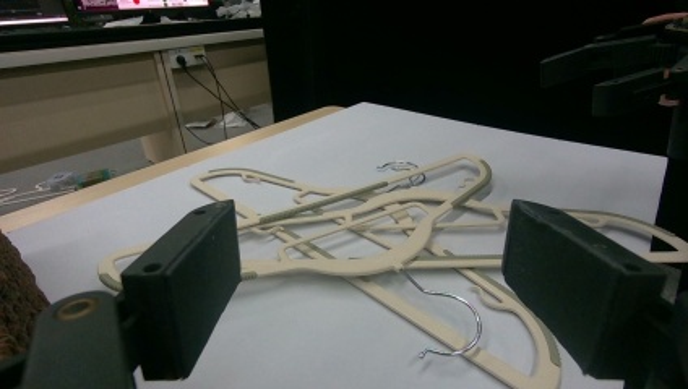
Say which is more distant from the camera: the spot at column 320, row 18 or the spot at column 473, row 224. The spot at column 320, row 18 is the more distant one.
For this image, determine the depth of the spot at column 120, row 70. It's about 1.39 m away.
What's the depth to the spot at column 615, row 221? I'd say 0.34 m.
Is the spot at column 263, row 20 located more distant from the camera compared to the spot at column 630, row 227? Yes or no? yes
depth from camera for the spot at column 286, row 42 That's 1.40 m.
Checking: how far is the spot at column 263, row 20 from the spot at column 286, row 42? Roughly 0.12 m in a straight line.
